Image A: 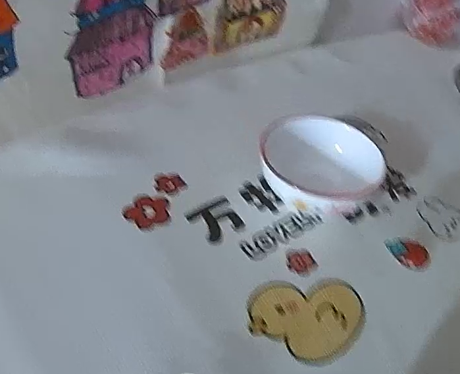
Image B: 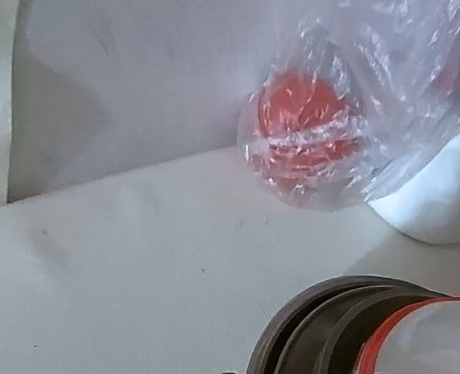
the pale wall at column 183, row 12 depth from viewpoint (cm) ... 24.9
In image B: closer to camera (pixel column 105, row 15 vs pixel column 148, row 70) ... pixel column 105, row 15
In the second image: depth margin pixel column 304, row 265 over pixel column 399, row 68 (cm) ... 5.0
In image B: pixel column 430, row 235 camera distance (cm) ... 32.2
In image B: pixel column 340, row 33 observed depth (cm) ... 25.9
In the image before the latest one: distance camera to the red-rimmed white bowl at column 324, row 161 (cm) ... 37.3
